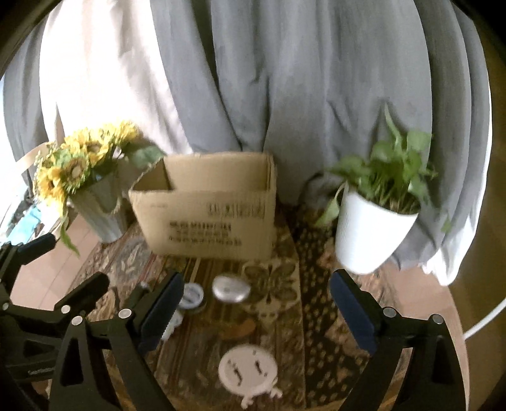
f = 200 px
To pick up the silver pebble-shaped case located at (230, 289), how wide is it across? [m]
0.060
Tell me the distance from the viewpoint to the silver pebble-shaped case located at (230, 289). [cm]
27.4
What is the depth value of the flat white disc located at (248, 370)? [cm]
17.5
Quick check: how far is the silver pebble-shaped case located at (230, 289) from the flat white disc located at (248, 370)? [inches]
4.9
